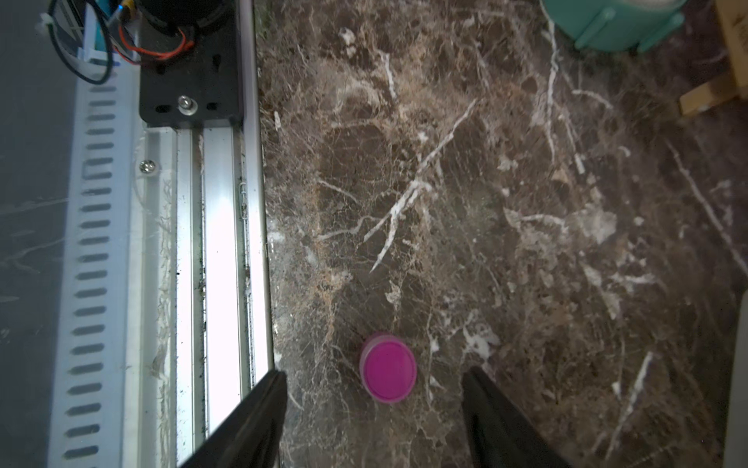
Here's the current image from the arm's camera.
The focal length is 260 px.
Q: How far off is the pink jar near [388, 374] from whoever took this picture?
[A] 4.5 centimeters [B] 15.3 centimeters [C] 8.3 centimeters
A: B
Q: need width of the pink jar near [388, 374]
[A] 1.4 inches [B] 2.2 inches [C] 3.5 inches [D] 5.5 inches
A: A
